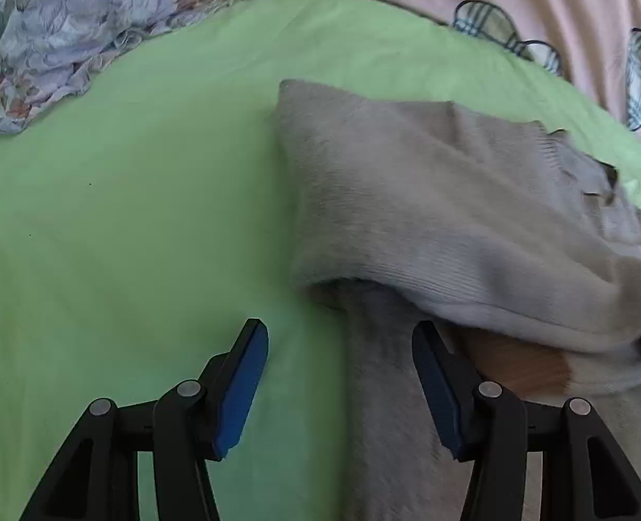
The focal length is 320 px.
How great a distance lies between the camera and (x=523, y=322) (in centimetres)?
12.3

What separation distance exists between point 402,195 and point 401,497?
124 mm

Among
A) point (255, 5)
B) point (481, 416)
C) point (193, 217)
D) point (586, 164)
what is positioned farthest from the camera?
point (255, 5)

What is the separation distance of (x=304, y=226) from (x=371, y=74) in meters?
0.20

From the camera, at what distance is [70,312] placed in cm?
11.2

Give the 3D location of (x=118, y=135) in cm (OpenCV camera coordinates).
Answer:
(-13.8, -8.1, 17.3)

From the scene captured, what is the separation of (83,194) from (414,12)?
1.524 ft

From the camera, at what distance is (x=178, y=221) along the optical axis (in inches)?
5.86

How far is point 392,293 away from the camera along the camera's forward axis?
0.448 ft

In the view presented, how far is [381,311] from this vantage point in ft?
0.44

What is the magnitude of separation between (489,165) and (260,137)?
0.17 meters

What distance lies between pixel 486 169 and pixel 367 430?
0.562ft

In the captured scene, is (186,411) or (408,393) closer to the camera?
(186,411)

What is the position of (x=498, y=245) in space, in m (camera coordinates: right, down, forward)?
(0.076, -0.006, 0.123)

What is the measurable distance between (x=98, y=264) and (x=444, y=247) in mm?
156

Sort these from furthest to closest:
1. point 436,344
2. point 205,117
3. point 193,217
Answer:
1. point 205,117
2. point 193,217
3. point 436,344

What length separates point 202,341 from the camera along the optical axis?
0.400 ft

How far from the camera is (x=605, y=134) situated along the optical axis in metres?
0.32

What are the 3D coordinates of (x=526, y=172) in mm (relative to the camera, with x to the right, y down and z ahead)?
(170, -71, 219)

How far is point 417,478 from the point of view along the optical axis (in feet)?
0.34

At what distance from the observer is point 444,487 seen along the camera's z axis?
0.329ft

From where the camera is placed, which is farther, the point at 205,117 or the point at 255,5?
the point at 255,5
